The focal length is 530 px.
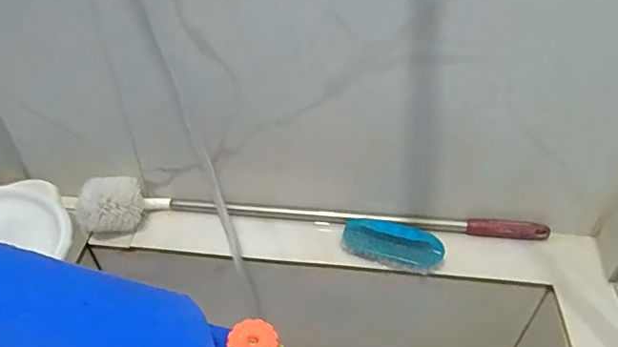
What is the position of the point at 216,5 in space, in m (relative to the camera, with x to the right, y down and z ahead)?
(-0.095, -0.170, 0.554)

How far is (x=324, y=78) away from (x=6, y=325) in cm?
40.8

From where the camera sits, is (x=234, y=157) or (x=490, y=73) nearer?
(x=490, y=73)

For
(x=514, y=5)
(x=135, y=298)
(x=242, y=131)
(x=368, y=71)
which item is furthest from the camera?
(x=242, y=131)

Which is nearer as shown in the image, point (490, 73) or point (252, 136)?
point (490, 73)

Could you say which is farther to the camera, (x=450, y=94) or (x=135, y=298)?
(x=450, y=94)

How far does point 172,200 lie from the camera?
0.714 meters

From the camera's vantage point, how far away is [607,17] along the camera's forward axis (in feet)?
1.692

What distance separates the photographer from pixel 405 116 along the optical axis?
60.9 centimetres

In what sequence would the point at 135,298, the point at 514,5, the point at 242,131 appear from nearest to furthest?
the point at 135,298 < the point at 514,5 < the point at 242,131

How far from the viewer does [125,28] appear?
1.908ft

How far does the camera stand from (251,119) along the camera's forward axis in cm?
62.5

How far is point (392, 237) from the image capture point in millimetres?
643

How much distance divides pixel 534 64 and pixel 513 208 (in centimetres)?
20.0

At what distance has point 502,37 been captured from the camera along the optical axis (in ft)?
1.757

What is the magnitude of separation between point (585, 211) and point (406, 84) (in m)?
0.280

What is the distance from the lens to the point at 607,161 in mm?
605

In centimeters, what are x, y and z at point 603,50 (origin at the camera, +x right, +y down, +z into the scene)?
(28.4, -11.8, 53.3)

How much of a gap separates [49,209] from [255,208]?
9.75 inches

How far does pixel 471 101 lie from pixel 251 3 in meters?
0.253

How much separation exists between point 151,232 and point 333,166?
0.257 meters

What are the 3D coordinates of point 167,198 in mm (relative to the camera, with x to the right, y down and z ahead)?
(-192, 35, 714)

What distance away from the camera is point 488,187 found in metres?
0.653
